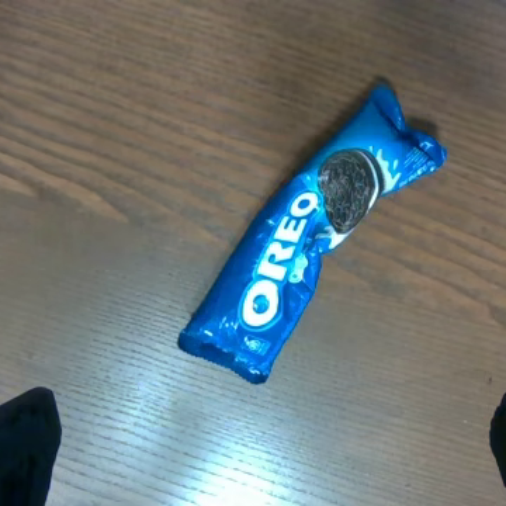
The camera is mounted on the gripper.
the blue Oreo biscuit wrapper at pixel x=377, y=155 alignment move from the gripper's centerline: right 6cm, then up 1cm
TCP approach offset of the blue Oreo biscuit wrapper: 19cm
